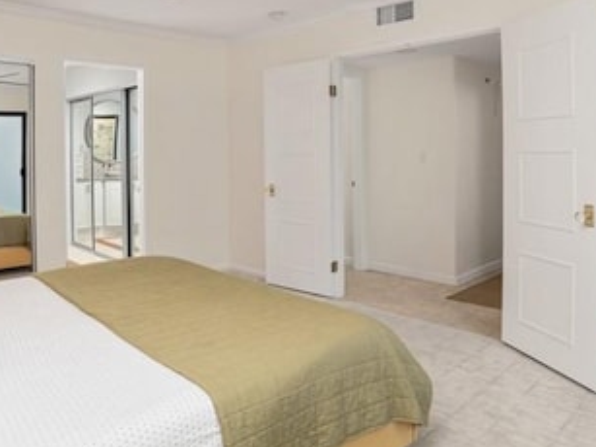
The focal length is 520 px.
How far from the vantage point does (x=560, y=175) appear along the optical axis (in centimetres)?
294

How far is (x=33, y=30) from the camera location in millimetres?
4245

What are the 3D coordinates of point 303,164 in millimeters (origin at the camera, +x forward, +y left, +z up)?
(4733, -60, 568)

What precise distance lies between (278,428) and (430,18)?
3.18 meters

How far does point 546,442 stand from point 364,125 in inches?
155

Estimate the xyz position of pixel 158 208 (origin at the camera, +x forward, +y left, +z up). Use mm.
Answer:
(5175, 1361, 178)

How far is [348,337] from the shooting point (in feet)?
6.64

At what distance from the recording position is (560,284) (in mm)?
3040

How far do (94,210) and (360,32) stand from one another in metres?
3.76

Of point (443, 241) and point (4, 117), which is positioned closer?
point (4, 117)

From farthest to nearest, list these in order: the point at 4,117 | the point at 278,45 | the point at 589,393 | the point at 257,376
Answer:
the point at 278,45 > the point at 4,117 > the point at 589,393 > the point at 257,376

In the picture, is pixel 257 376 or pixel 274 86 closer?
pixel 257 376

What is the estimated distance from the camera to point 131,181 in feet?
19.3

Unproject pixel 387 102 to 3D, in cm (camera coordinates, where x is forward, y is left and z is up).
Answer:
(551, -98, 134)

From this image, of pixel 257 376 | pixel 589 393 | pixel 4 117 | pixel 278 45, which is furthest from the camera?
pixel 278 45

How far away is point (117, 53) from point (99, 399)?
3.97 metres

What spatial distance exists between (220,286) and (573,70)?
88.0 inches

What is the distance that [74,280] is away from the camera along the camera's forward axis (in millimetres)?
2832

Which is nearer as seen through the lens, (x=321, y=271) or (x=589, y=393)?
(x=589, y=393)

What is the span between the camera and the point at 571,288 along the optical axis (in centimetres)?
295

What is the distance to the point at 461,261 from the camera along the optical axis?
16.9 feet

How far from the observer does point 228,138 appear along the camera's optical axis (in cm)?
566

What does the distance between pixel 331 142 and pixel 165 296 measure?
240cm
